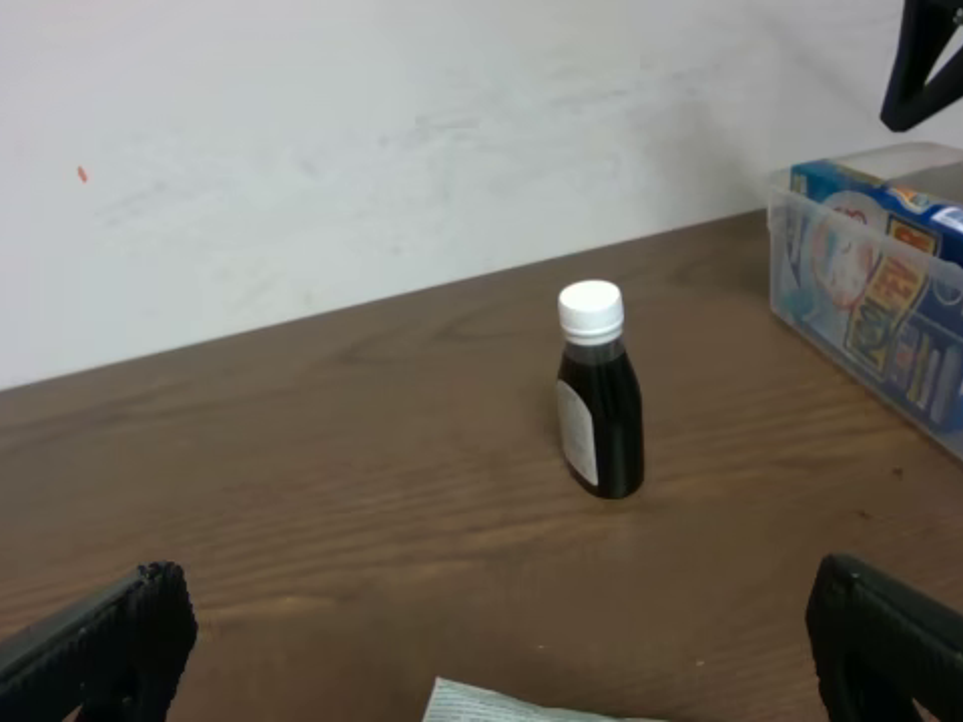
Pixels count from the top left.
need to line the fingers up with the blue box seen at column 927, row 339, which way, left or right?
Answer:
The blue box seen at column 927, row 339? right.
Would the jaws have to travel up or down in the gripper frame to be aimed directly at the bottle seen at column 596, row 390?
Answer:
In the gripper frame, pointing straight at the bottle seen at column 596, row 390 requires the gripper to move down.
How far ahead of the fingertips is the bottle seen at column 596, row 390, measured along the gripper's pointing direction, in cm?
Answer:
Approximately 21 centimeters.
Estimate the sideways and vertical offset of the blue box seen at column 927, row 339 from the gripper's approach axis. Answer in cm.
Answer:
Go 22 centimeters to the right and 6 centimeters down.
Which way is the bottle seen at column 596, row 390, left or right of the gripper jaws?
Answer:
From what I can see, right.
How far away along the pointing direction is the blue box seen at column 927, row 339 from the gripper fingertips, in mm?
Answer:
Something like 229 millimeters.
